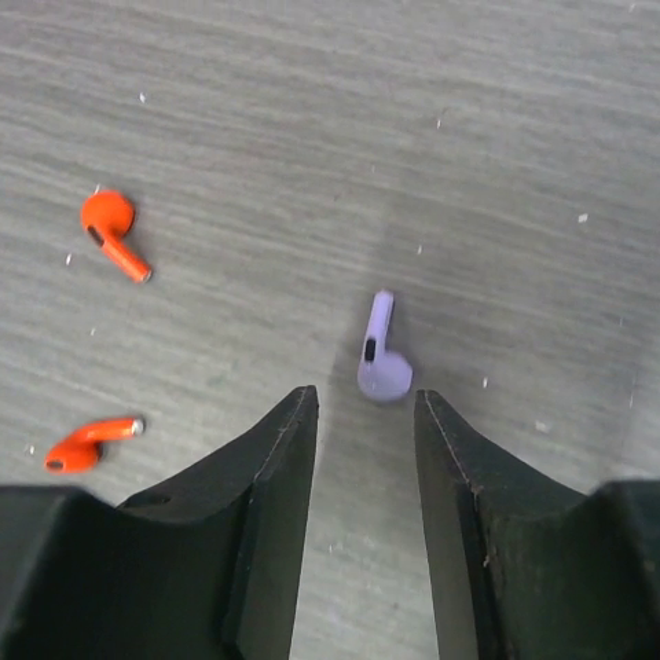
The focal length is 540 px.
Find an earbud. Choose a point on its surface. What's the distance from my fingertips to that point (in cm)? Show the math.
Where the fingertips would meet: pixel (364, 401), depth ≈ 14.9 cm
Earbud: pixel (384, 370), depth ≈ 16.1 cm
Ahead = object depth - fingertip depth = 16.1 - 14.9 = 1.2 cm
Right of the fingertips ≈ 0.6 cm
Down from the fingertips ≈ -0.8 cm
Total distance = √(ahead² + right² + down²) = √(1.2² + 0.6² + (-0.8)²) = 1.6 cm
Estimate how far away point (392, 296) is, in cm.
16.8
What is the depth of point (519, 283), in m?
0.165
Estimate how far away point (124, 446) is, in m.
0.188
